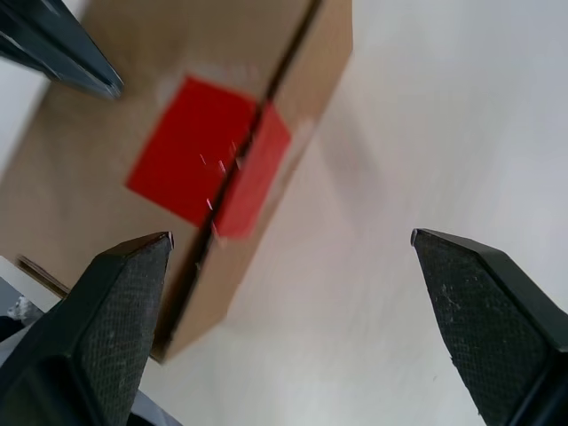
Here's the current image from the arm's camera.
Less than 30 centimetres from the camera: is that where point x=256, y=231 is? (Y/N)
Y
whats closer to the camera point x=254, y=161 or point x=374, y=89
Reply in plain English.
I'd say point x=254, y=161.
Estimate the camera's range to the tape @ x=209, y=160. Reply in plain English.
11.2 centimetres, roughly.
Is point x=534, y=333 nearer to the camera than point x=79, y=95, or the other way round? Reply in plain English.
It's point x=534, y=333.
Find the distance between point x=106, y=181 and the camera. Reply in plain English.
12.1 centimetres or so.
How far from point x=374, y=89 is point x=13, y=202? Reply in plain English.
My estimate is 15.5 centimetres.
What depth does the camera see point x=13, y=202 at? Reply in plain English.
Roughly 12.9 centimetres.
